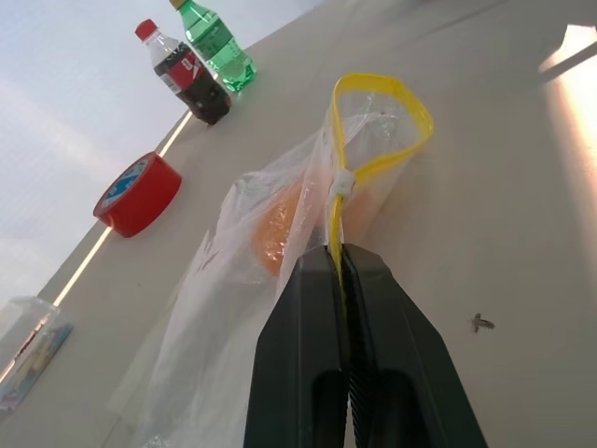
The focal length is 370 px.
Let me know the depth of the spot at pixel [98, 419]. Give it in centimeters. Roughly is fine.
27
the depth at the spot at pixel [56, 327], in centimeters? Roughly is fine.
40
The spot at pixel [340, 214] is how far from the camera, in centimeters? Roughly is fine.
10
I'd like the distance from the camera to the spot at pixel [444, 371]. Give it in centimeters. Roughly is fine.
6
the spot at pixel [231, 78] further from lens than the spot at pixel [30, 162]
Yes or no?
No
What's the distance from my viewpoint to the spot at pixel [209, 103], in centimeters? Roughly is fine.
57
